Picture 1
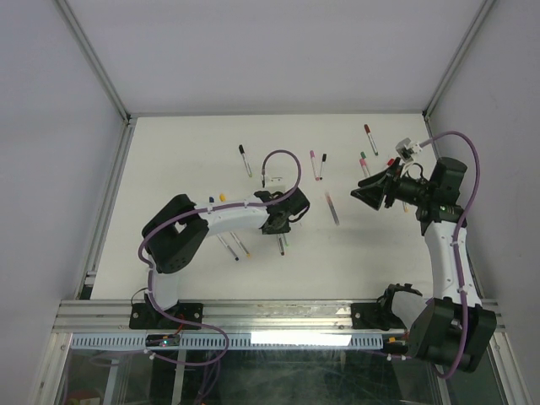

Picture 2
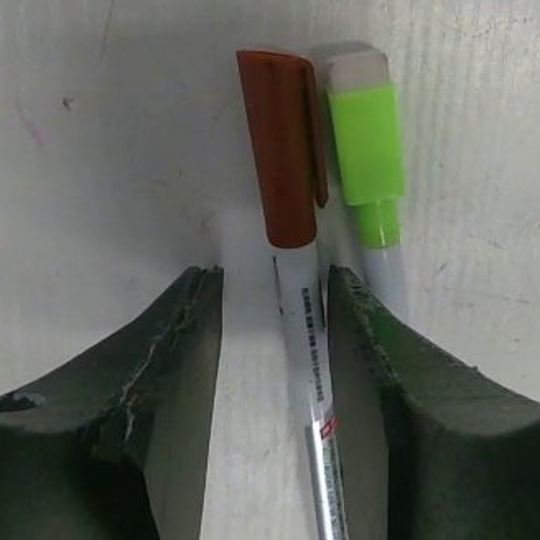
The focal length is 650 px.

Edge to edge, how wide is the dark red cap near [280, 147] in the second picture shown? Roughly 1.4 centimetres.
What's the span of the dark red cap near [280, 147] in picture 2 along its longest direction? Roughly 4.2 centimetres at its longest.
